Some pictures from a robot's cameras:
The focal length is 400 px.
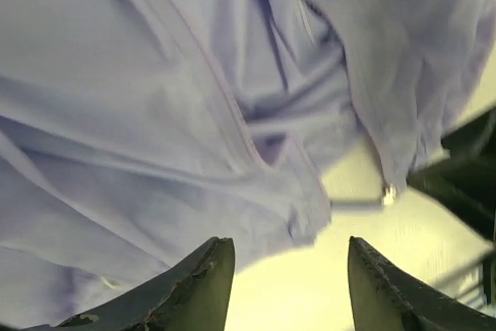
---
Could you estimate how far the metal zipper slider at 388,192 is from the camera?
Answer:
Roughly 13.9 inches.
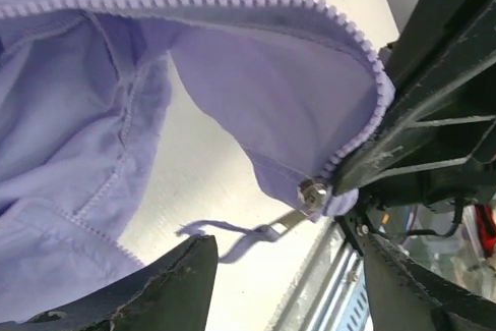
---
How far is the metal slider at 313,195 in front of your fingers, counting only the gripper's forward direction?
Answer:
Roughly 0.5 inches.
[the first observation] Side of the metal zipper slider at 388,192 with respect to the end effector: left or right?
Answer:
Right.
